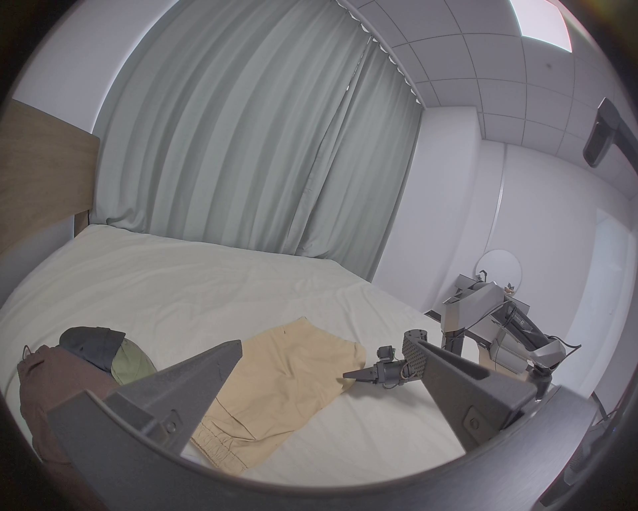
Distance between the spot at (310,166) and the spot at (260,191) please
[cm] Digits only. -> 46.1
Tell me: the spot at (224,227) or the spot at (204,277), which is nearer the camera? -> spot at (204,277)
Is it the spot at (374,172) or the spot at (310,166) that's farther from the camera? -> spot at (374,172)
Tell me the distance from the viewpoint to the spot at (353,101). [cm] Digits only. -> 120.1
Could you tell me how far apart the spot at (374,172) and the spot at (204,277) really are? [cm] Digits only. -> 177.3
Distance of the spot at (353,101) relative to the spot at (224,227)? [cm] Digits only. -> 152.3
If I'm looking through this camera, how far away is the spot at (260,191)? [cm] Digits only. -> 111.1
